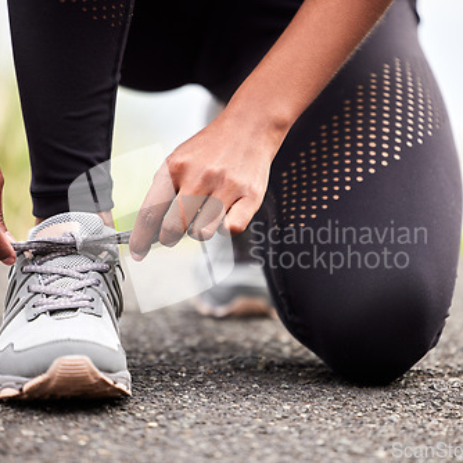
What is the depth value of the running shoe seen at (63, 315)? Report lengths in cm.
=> Approx. 72.0 centimeters
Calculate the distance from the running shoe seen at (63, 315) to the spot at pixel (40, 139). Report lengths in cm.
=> Approx. 14.2 centimeters
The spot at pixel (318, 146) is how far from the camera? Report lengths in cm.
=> Approx. 84.8 centimeters
